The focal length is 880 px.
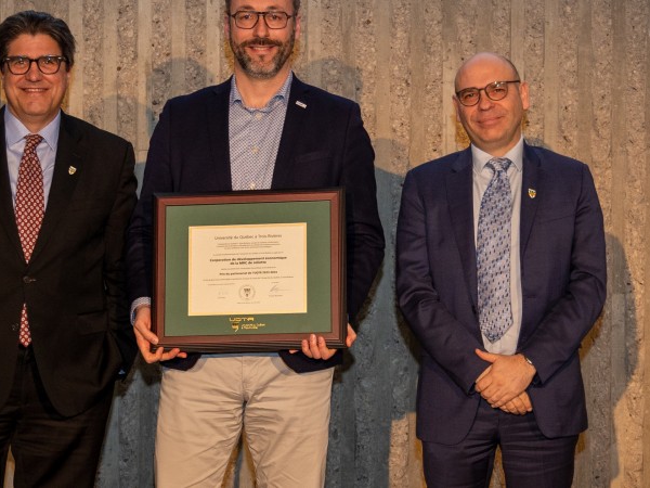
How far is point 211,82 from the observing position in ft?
11.9

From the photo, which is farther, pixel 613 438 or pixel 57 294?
pixel 613 438

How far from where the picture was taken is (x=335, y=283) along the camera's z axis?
239 centimetres

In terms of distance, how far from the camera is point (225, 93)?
271 cm

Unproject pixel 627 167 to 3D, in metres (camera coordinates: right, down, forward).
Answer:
(1.25, -0.32, 3.77)

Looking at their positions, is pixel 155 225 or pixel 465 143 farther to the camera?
pixel 465 143

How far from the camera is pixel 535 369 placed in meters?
2.54

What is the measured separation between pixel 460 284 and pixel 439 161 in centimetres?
43

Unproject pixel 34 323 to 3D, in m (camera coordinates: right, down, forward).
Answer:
(-0.85, 0.23, 2.51)

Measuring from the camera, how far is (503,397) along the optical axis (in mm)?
2520

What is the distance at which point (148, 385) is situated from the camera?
3617 millimetres

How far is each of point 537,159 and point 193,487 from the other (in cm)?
143

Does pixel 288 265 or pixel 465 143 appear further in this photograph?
pixel 465 143

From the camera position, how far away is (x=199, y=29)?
142 inches

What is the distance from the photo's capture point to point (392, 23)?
365 centimetres

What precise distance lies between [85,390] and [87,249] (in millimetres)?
422

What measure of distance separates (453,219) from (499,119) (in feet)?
1.09

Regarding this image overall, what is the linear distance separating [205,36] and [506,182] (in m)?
1.52

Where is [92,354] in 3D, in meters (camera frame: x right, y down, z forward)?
(-0.70, 0.33, 2.60)

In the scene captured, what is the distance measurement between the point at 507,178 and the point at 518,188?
4cm

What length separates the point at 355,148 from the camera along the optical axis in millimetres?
2652
